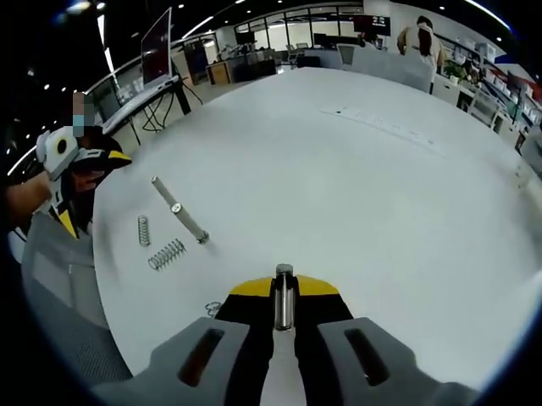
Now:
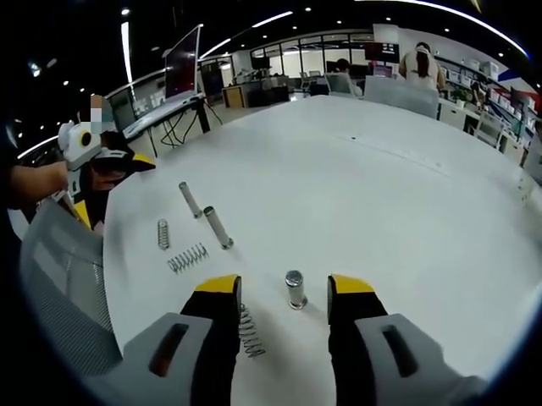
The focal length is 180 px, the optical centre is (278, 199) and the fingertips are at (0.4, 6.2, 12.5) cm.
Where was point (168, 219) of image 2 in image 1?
[148, 214]
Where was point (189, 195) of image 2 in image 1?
[163, 189]
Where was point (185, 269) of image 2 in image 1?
[166, 266]
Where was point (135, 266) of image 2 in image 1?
[122, 264]
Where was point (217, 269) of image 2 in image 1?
[195, 264]
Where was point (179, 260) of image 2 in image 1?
[159, 258]
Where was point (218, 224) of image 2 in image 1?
[189, 220]
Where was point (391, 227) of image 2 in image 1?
[380, 213]
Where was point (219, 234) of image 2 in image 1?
[193, 229]
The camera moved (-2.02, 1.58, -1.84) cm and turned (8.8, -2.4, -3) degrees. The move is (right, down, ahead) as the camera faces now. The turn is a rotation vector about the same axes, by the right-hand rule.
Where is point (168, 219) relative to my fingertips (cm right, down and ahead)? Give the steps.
Match in image 1: (148, 214)
Lens distortion: too large to triangulate
Estimated depth ~ 25.6 cm
Right of the camera ~ -18.1 cm
Down from the camera ~ 3.3 cm
Offset = (right, down, depth) - fingertips = (-18.1, 3.3, 25.6) - (0.4, 6.2, 12.5) = (-18.5, -2.9, 13.1) cm
Between the fingers? no
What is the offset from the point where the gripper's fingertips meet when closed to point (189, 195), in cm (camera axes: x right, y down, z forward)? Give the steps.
Match in image 1: (163, 189)
Lens distortion: too large to triangulate
Estimated depth ~ 22.7 cm
Right of the camera ~ -12.3 cm
Down from the camera ~ -0.5 cm
Offset = (right, down, depth) - fingertips = (-12.3, -0.5, 22.7) - (0.4, 6.2, 12.5) = (-12.7, -6.7, 10.2) cm
Between the fingers? no
